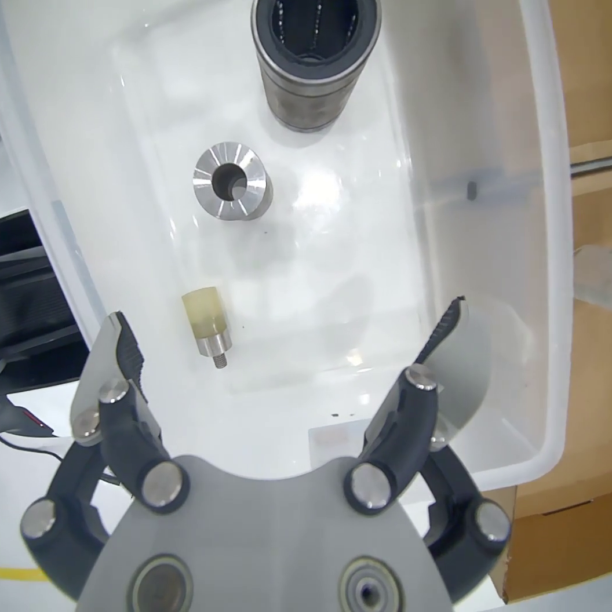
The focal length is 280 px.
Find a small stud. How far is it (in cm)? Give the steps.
Location: (207, 325)
Edge pixels: (198, 289), (223, 367)
Size in pixels = sqrt((223 - 198)^2 + (367 - 289)^2) = 82 px
True size: about 6.5 cm
Distance from the camera = focal length * true size / size in pixels = 280 * 6.5 / 82 = 22.2 cm
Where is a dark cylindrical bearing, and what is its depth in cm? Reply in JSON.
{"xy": [314, 62], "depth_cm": 10.9}
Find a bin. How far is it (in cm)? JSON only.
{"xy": [547, 230], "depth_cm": 9.4}
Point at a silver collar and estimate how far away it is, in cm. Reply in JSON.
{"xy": [232, 182], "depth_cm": 15.1}
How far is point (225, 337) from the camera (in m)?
0.209
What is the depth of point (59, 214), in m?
0.117
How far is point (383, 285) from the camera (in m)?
0.200
